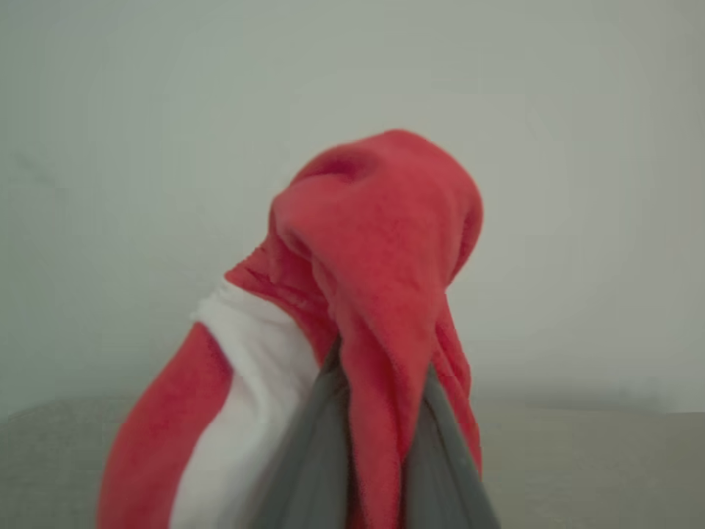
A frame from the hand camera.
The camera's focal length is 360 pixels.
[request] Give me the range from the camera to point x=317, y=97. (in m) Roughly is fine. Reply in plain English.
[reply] The distance between the lens and point x=317, y=97 is 0.27 metres.
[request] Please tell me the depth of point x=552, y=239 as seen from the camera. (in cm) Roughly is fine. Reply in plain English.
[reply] From the viewpoint of this photo, point x=552, y=239 is 38 centimetres away.
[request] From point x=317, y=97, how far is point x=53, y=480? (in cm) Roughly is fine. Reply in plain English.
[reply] The estimated distance from point x=53, y=480 to point x=317, y=97 is 29 centimetres.
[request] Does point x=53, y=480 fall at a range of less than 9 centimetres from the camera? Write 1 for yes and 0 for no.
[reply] 0
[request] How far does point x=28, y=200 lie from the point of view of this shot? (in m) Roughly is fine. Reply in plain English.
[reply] Along the camera's viewing axis, point x=28, y=200 is 0.27 metres out.
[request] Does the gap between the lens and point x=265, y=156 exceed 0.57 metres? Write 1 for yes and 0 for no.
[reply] 0
